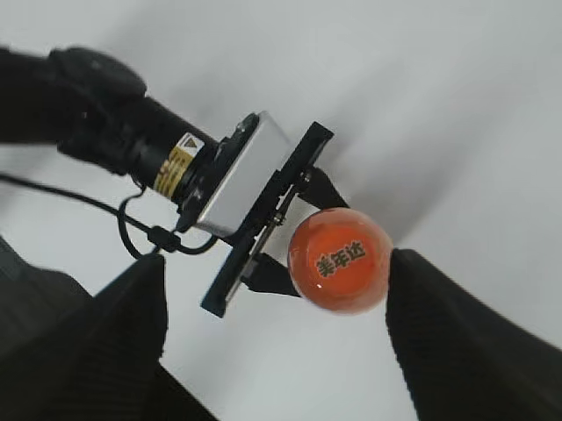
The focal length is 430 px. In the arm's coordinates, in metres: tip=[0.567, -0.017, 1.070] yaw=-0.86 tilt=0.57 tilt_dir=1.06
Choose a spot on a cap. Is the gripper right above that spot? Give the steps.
Cap: pixel (340, 260)
Going straight down, the gripper lands at: (308, 269)
Gap right in the image: about 0.013 m
Gap up in the image: about 0.005 m
Image right, in the arm's axes = (cos(yaw), sin(yaw)) = (cos(-0.86), sin(-0.86)) = (0.652, -0.758)
Image up, in the arm's axes = (-sin(yaw), cos(yaw)) = (0.758, 0.652)
Move = gap right * image right + gap up * image up = 0.013 * (0.652, -0.758) + 0.005 * (0.758, 0.652) = (0.012, -0.007) m
Target = tip + move = (0.567, -0.017) + (0.012, -0.007) = (0.579, -0.024) m
Distance to move = sqrt(0.012^2 + (-0.007)^2) = 0.014 m
Lined up (within 0.02 m)? 0.014 < 0.02, so yes
